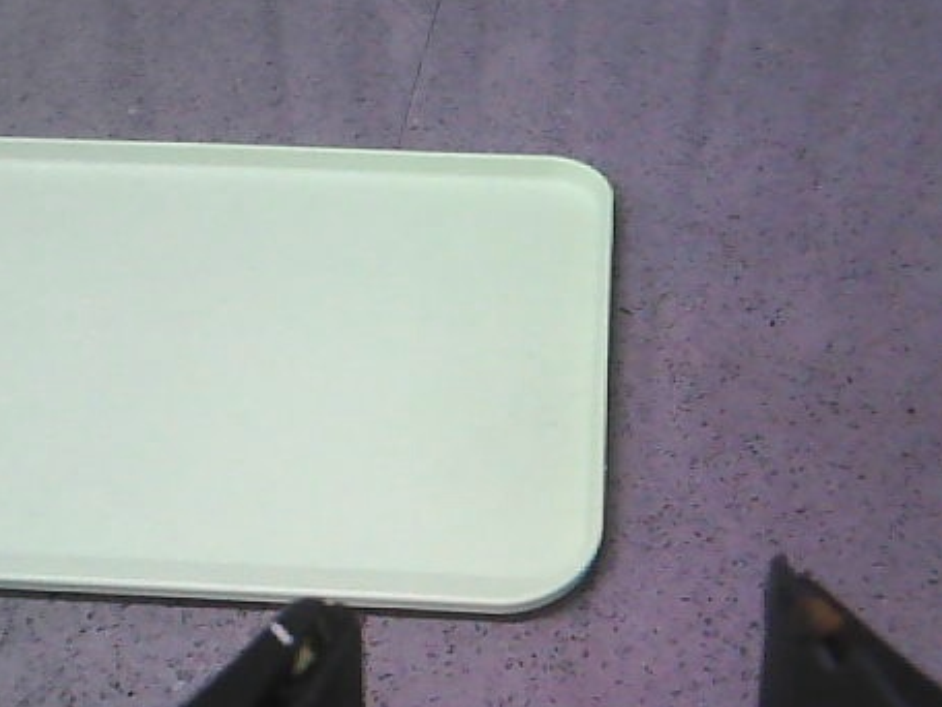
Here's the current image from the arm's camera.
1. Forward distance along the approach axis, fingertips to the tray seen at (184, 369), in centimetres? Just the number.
29
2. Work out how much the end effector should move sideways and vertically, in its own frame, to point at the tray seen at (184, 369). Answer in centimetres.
left 15, then down 7
